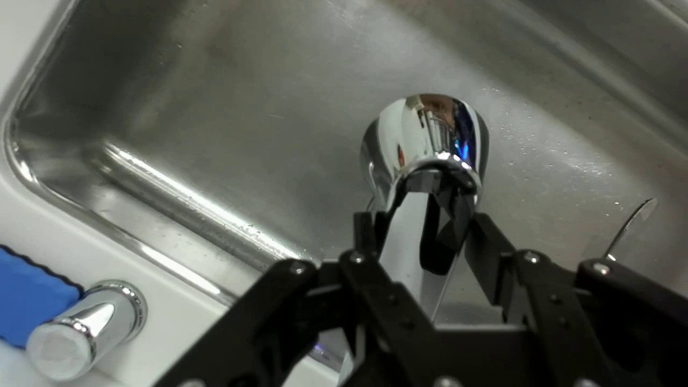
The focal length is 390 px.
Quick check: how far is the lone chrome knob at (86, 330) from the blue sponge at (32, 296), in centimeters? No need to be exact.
~7 cm.
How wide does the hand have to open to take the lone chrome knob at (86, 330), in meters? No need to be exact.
~0.04 m.
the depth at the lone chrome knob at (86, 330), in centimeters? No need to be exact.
~27 cm.
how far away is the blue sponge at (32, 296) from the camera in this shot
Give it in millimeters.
~300 mm.
